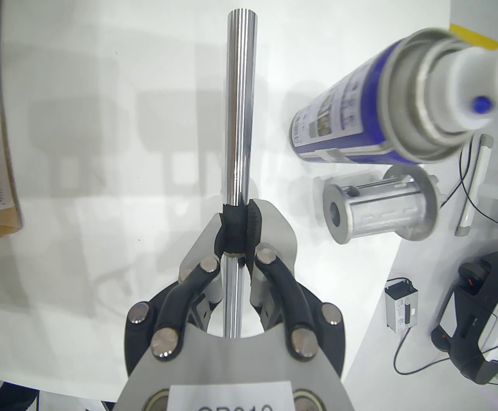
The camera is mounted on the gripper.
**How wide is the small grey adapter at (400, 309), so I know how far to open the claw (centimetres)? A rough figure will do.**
Maybe 15 cm.

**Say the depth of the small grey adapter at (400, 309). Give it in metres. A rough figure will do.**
Roughly 0.84 m.

